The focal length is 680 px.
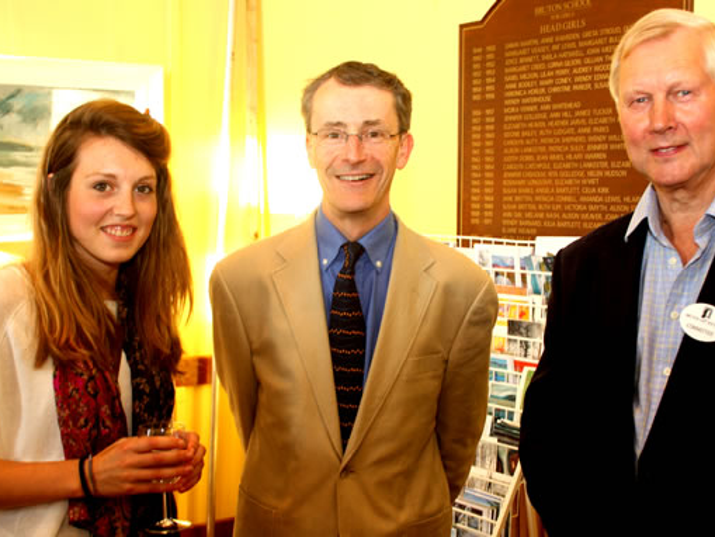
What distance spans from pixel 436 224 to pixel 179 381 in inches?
71.2

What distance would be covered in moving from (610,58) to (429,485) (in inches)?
67.2

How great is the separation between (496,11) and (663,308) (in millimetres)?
1828

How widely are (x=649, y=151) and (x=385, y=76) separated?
0.70 m

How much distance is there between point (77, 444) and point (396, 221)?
0.99m

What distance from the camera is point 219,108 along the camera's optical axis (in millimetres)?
4102

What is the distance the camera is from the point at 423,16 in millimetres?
3292

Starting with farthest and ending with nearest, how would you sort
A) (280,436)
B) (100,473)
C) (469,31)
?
1. (469,31)
2. (280,436)
3. (100,473)

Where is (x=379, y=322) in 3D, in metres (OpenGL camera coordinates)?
(0.06, -0.14, -1.80)

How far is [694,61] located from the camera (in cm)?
144

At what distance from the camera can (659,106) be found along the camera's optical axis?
1.45 metres

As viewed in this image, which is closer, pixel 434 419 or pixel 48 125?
pixel 434 419

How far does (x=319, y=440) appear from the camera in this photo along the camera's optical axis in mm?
1695

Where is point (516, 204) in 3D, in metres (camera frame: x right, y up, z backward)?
(0.67, 0.27, -2.87)

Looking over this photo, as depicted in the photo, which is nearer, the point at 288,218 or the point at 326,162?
the point at 326,162

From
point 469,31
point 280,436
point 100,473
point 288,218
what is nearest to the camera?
point 100,473

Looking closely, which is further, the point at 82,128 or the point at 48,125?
the point at 48,125

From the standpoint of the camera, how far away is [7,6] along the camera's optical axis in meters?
3.42

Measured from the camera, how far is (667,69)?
1453 millimetres

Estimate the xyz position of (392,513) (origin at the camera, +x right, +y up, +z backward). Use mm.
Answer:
(88, -614, -1705)

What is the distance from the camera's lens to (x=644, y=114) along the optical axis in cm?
148

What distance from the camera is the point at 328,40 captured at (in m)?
3.87

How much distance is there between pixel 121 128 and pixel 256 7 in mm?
2751
